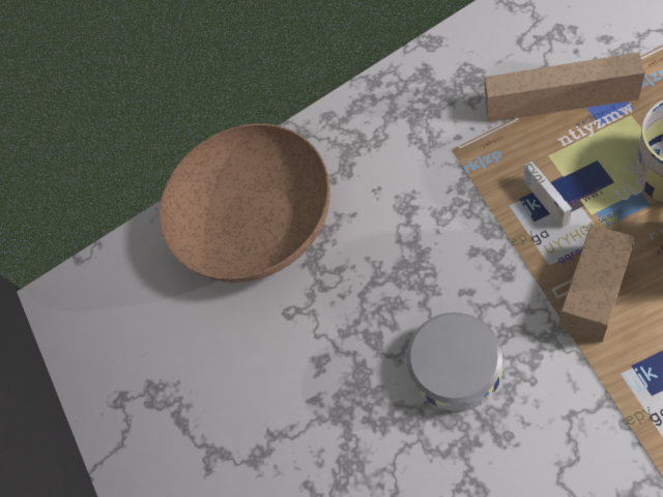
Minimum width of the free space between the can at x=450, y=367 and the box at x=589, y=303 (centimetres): 6 cm
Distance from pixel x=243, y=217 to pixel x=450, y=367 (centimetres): 29 cm
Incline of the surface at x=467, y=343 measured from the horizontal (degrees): 0 deg
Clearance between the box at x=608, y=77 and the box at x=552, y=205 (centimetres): 8 cm
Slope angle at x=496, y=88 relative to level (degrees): 0 deg
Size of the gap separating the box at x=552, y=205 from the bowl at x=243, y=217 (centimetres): 19 cm
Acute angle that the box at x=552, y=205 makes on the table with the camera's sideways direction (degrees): 63 deg
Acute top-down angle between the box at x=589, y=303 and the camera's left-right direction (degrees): 66 deg
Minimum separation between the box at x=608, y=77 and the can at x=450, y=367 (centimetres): 23 cm
